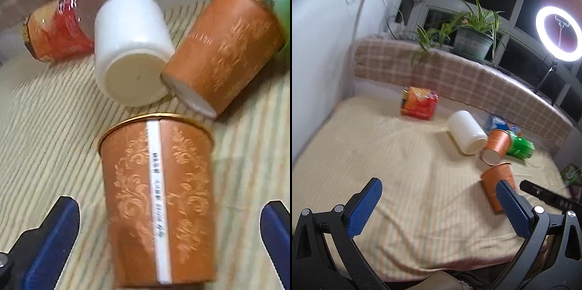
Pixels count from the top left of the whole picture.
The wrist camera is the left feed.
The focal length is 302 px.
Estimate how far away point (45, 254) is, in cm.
7.7
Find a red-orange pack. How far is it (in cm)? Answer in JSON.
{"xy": [57, 31], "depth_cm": 34.7}
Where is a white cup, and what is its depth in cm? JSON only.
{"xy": [133, 50], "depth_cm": 22.4}
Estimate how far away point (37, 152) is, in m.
0.299
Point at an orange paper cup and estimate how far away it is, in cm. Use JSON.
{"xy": [160, 202], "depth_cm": 13.7}
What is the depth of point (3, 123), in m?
0.373
